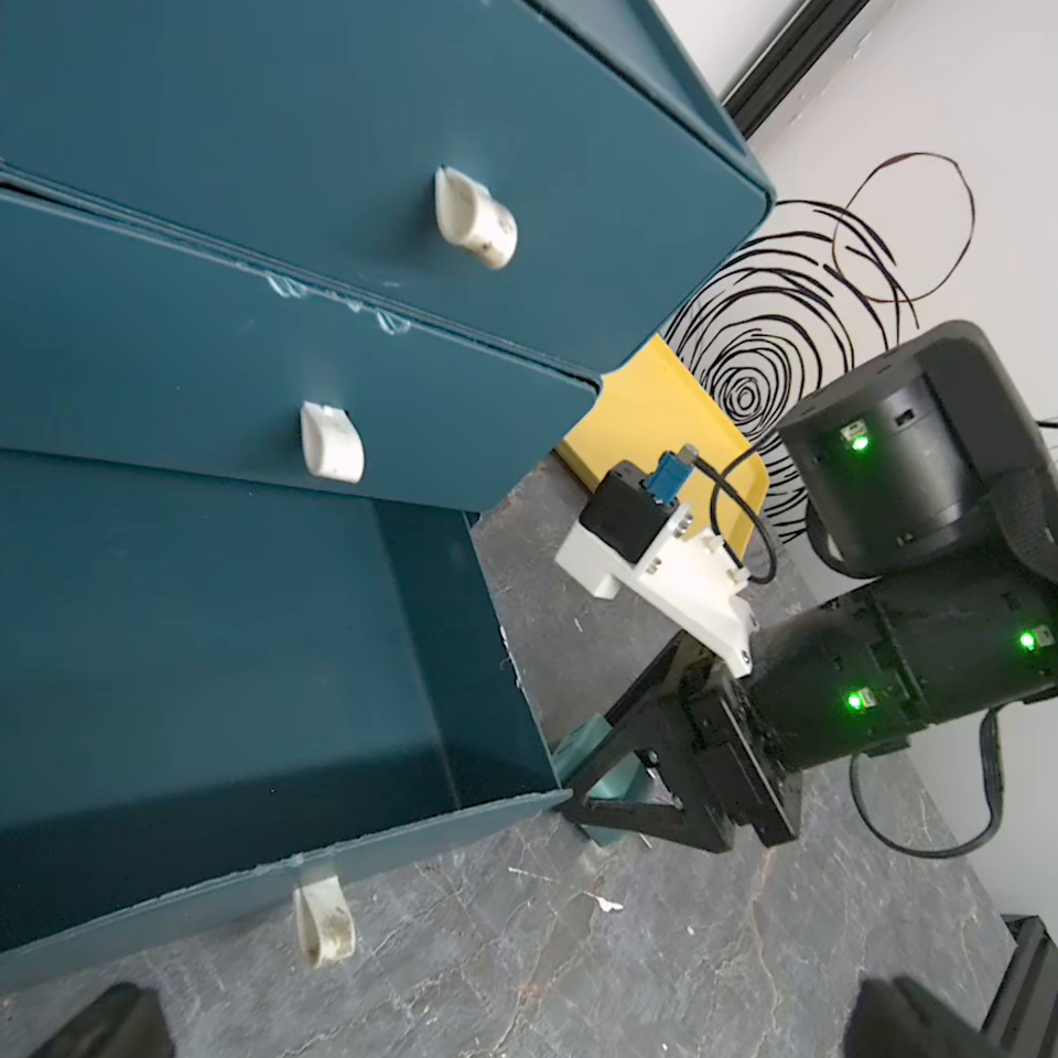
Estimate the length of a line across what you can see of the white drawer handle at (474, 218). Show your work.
Real span ≈ 2.1 cm
Endpoints: (435, 194), (516, 245)
Span in pixels = √((516 - 435)² + (245 - 194)²) = 96 px
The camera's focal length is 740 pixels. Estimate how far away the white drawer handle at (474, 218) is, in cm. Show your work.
Distance = focal length · real span / span in pixels = 740 · 2.1 / 96 = 16.2 cm
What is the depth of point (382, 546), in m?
0.358
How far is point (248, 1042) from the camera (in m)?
0.232
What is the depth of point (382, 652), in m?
0.332
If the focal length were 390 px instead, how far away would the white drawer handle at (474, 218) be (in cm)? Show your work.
Distance = focal length · real span / span in pixels = 390 · 2.1 / 96 = 8.5 cm
